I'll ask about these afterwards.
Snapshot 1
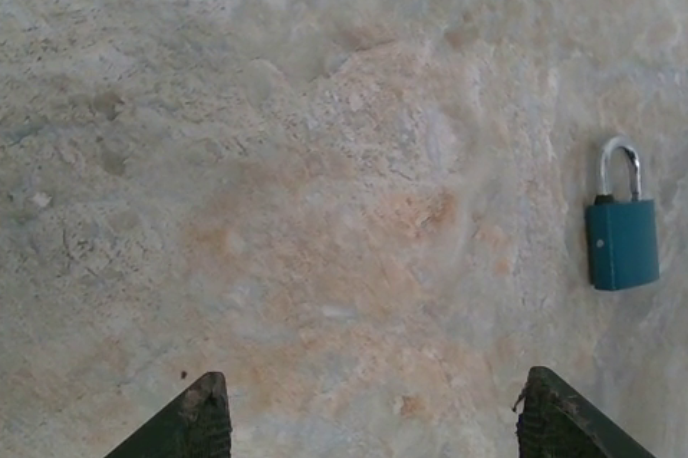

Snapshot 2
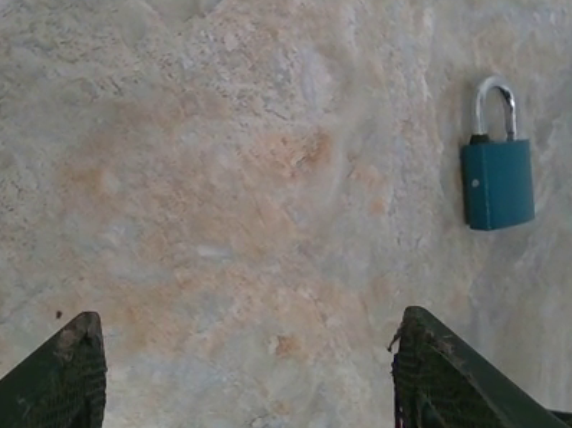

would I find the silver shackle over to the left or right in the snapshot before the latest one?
right
